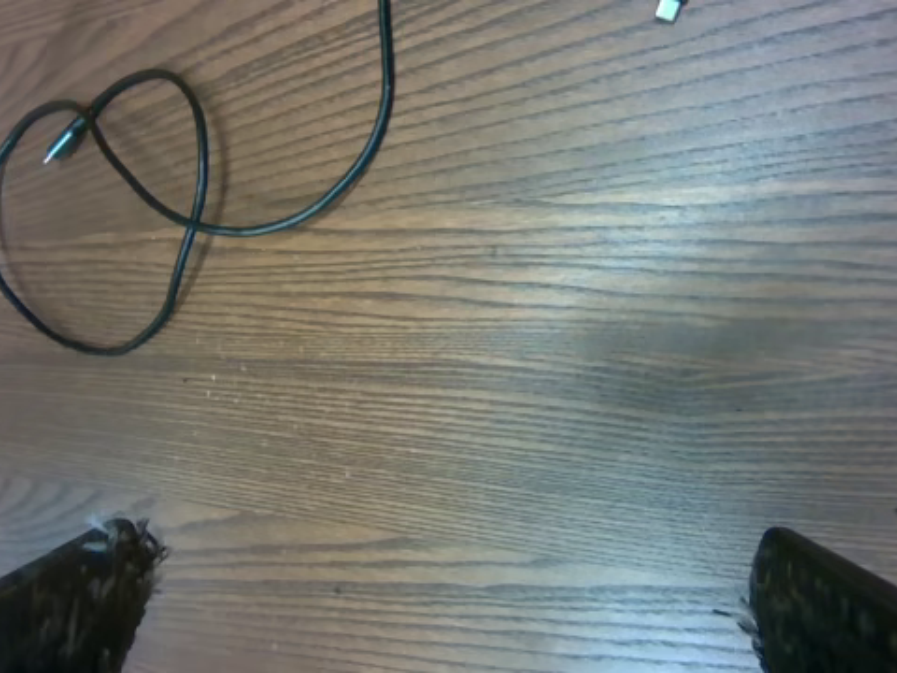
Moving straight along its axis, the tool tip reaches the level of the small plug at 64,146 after 0.30 m.
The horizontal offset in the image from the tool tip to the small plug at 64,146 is 0.24 m to the left.
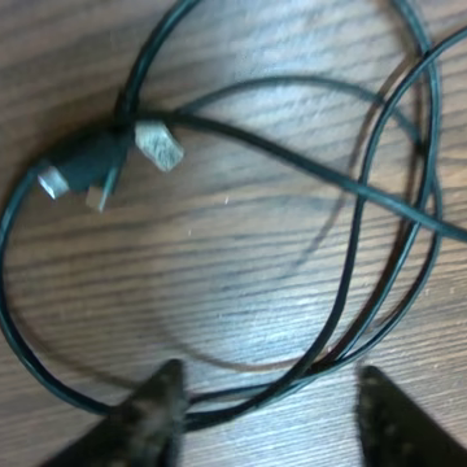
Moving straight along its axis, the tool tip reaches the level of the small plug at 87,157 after 0.06 m.
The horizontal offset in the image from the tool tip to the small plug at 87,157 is 0.06 m to the left.
